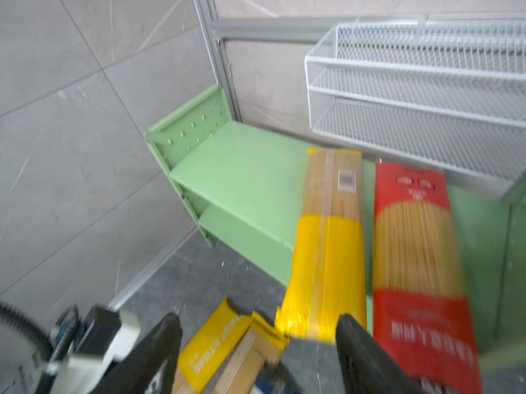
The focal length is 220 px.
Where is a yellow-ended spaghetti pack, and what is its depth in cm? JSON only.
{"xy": [332, 218], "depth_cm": 27.8}
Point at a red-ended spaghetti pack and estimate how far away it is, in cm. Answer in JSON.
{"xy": [415, 238], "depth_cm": 24.1}
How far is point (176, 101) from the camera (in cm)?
58.6
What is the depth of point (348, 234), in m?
0.262
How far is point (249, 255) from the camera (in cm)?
46.4
